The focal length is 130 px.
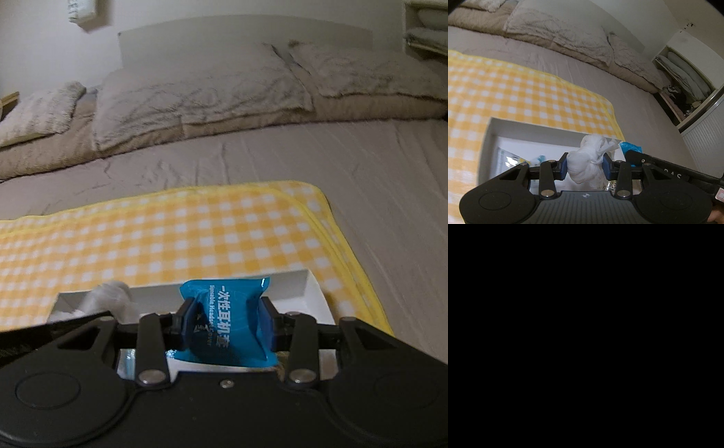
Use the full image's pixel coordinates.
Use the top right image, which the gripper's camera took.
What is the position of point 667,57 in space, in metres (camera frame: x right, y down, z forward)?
(1.008, -0.844, 1.180)

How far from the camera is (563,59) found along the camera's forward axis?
59.0 centimetres

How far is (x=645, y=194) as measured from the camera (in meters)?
0.055

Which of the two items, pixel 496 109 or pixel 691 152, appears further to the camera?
pixel 691 152

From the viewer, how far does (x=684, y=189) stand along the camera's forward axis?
0.051 meters

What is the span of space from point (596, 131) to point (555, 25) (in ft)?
2.022

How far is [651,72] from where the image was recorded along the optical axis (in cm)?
102.6

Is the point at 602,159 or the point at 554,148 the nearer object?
the point at 602,159

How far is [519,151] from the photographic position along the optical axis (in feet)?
0.684

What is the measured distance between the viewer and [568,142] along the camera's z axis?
0.891ft

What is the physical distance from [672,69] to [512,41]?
1397mm

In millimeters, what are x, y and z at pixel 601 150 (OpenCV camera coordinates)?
(18, 27, 138)

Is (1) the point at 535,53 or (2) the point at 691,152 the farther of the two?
(2) the point at 691,152

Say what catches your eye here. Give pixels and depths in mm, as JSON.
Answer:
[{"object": "bunched white cloth", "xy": [586, 162], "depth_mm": 131}, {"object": "white box", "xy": [485, 143], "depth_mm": 143}, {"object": "grey bed sheet", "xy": [646, 107], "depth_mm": 831}, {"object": "yellow checked blanket", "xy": [526, 89], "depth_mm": 313}]

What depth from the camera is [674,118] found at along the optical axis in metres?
1.077

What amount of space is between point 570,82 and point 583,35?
1.387 ft

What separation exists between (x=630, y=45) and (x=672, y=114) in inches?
32.84

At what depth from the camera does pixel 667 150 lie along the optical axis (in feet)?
2.006
